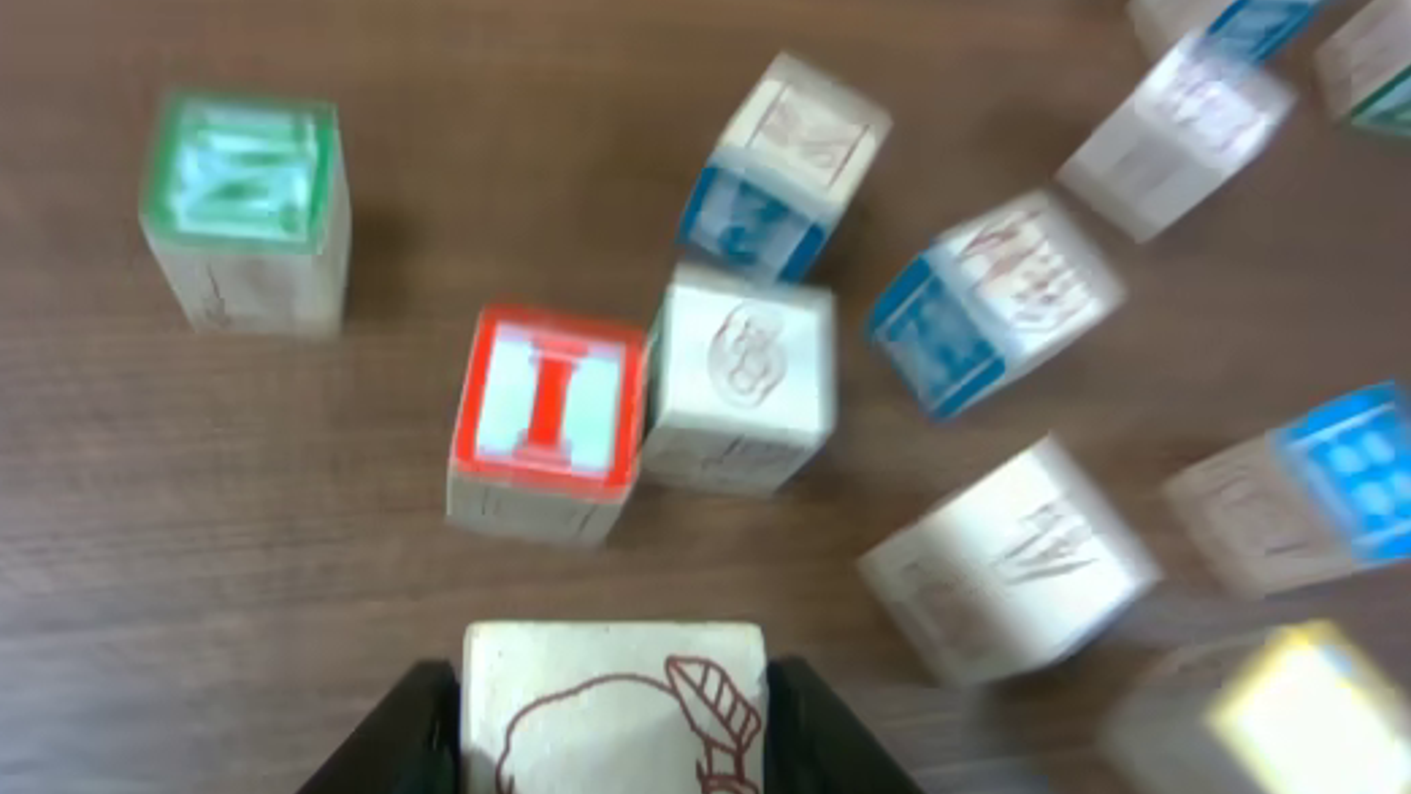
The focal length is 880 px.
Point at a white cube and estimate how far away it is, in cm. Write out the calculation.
Position in the image: (1003, 581)
Opposite edges: (959, 495), (1064, 653)
Apparent span = √((1064 - 959)² + (653 - 495)²) = 190 px
Real span ≈ 3.1 cm
Depth = focal length × real span / apparent span = 880 × 3.1 / 190 = 14.4 cm
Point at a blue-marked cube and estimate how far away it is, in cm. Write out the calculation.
Position in the image: (1008, 288)
Opposite edges: (940, 237), (1035, 365)
Apparent span = √((1035 - 940)² + (365 - 237)²) = 159 px
Real span ≈ 3.2 cm
Depth = focal length × real span / apparent span = 880 × 3.2 / 159 = 17.7 cm
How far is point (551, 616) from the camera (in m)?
0.163
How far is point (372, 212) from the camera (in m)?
0.193
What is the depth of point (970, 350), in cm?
17.8
